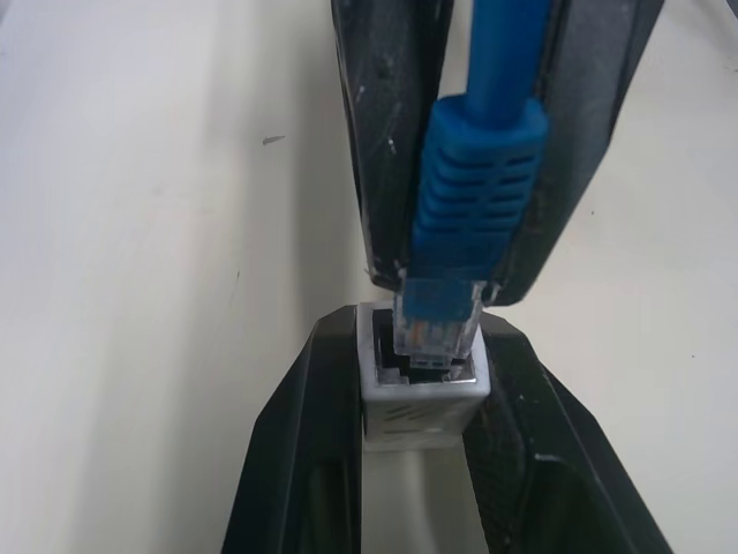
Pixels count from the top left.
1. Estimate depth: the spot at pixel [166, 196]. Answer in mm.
The depth is 130 mm.
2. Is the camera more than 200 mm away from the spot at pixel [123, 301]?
No.
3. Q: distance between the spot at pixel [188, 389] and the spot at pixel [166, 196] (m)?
0.06 m
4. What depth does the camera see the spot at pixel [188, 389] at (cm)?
I'd estimate 10 cm.
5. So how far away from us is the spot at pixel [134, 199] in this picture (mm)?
129 mm or so.
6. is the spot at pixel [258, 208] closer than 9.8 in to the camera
Yes.
